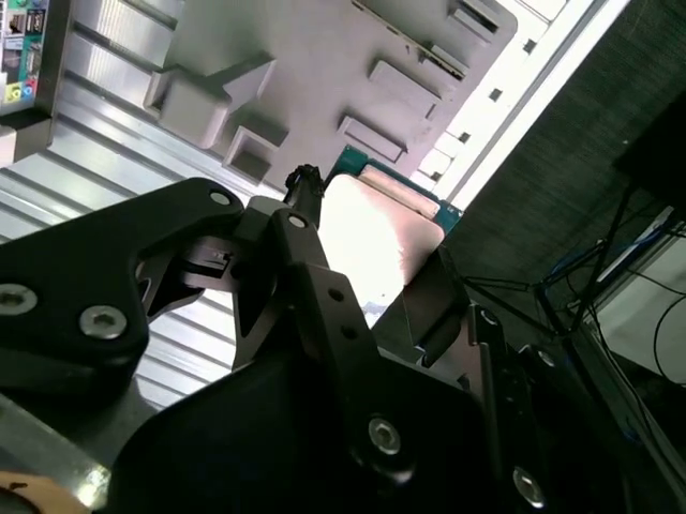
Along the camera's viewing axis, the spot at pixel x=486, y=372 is 3.7 inches out.
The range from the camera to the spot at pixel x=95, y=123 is 14.4 inches.
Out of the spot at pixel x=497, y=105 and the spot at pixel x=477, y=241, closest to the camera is the spot at pixel x=497, y=105.
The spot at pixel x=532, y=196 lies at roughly 49.1 inches from the camera.
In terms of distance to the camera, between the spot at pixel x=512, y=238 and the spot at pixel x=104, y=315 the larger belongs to the spot at pixel x=512, y=238.
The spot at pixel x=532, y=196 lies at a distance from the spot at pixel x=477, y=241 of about 8.1 inches.
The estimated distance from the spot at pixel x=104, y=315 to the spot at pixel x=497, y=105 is 13.4 inches.
